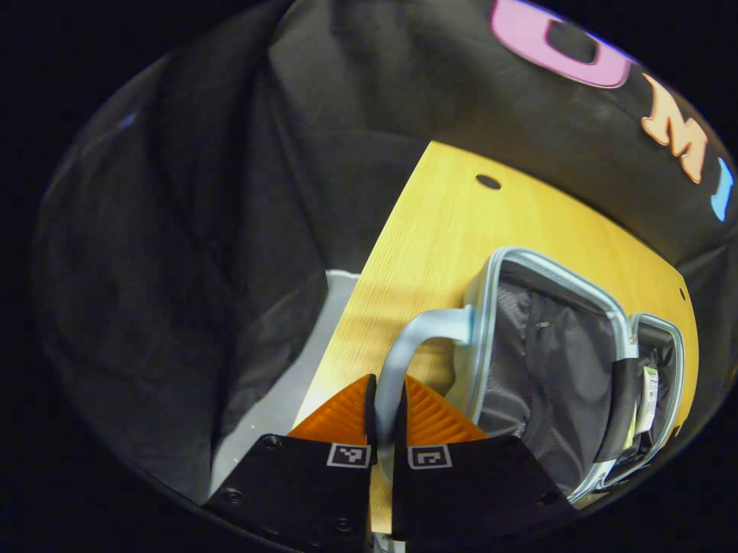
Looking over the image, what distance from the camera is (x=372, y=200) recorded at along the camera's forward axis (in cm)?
65.4

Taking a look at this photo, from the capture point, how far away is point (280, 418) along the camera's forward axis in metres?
0.765

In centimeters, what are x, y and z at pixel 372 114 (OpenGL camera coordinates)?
(-0.3, 39.7, -42.5)

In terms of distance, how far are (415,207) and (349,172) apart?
314 mm

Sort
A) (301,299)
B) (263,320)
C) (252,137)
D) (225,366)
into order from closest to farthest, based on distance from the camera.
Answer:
(252,137)
(225,366)
(263,320)
(301,299)

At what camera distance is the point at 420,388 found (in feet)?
0.381

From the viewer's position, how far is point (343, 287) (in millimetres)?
1058

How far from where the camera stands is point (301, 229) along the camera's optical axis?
2.351 feet

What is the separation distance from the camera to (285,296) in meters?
0.813

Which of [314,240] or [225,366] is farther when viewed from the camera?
[314,240]

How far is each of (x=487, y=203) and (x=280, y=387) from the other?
955mm

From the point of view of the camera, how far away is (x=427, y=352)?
227mm

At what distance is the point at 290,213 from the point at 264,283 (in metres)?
0.247

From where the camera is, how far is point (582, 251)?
324 mm

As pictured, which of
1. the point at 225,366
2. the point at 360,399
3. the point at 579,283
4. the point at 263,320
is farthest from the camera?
the point at 263,320

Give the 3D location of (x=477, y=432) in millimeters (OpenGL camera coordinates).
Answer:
(42, -71, -73)

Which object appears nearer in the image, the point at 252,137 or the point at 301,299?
the point at 252,137

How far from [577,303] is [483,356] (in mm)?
178

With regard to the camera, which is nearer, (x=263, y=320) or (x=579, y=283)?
(x=579, y=283)

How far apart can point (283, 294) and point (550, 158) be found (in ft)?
2.912

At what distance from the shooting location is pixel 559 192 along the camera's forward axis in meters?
0.420

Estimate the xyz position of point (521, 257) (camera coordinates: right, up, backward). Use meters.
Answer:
(0.143, 0.021, -0.199)

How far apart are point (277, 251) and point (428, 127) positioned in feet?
1.779
